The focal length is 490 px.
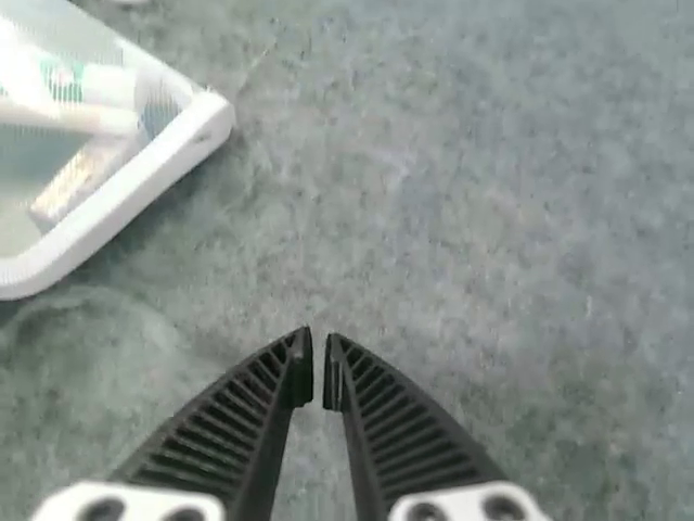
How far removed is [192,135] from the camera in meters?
0.209

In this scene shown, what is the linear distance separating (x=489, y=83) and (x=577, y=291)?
0.125m

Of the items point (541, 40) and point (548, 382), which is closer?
point (548, 382)

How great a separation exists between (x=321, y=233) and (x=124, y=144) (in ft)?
0.310

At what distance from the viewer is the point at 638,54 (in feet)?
0.944

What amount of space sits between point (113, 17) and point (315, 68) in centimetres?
11.4

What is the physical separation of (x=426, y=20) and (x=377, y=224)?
0.472 ft

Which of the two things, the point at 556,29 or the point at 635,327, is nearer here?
the point at 635,327

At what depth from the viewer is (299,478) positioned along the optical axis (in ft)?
0.581

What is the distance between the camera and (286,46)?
269mm

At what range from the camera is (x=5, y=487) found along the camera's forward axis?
0.549ft

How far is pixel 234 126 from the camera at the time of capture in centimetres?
24.1

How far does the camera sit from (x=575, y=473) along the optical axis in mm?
185

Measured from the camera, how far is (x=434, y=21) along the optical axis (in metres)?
0.288

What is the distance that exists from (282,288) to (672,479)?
0.557 ft

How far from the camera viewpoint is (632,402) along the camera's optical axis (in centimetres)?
19.8

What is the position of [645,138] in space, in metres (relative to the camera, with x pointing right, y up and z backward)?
(0.154, 0.065, -0.261)

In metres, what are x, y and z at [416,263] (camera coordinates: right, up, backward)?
(0.027, -0.001, -0.217)

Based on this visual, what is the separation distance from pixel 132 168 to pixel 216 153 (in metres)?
0.044

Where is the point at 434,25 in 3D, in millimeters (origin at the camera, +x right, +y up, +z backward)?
(46, 138, -287)

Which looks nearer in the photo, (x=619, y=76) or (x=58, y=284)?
(x=58, y=284)
